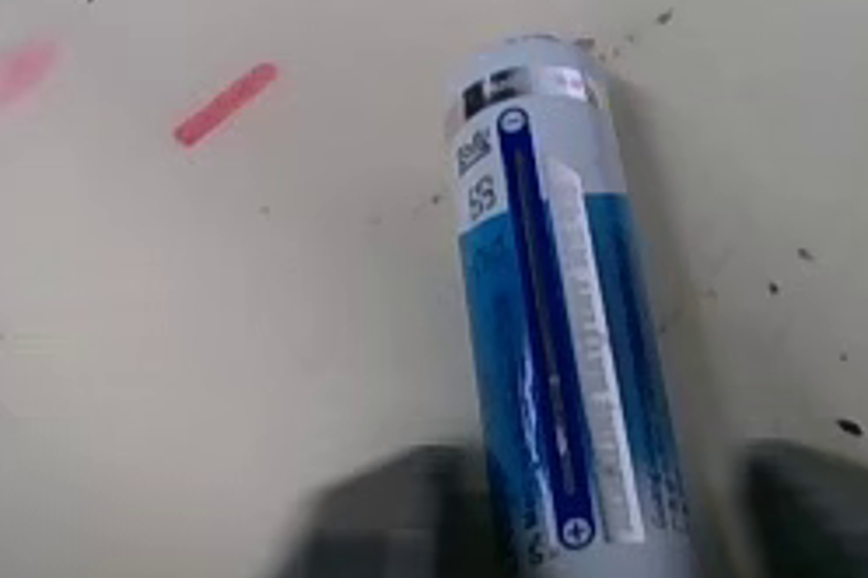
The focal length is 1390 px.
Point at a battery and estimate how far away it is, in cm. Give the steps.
Location: (586, 471)
Opposite edges: (478, 366), (654, 334)
Span in the image = sqrt((654 - 478)^2 + (366 - 334)^2) = 179 px
True span ≈ 1.3 cm
Distance = focal length * true span / span in the image = 1390 * 1.3 / 179 = 10.1 cm
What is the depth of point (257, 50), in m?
0.129
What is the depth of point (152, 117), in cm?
12.6
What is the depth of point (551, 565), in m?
0.092
